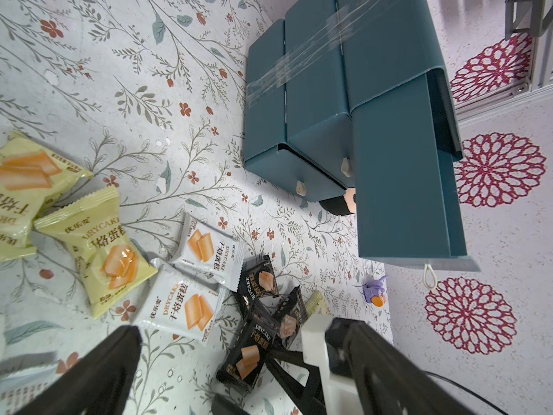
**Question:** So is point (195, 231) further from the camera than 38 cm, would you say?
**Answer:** No.

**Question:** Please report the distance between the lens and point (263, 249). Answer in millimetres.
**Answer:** Around 323 mm.

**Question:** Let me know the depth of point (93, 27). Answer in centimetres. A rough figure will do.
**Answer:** Around 20 cm.

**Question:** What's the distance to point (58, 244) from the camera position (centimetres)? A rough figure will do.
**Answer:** Around 15 cm.

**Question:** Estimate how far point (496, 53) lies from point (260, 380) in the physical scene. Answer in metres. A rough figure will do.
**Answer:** Around 0.85 m.

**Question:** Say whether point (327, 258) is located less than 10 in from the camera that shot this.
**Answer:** No.

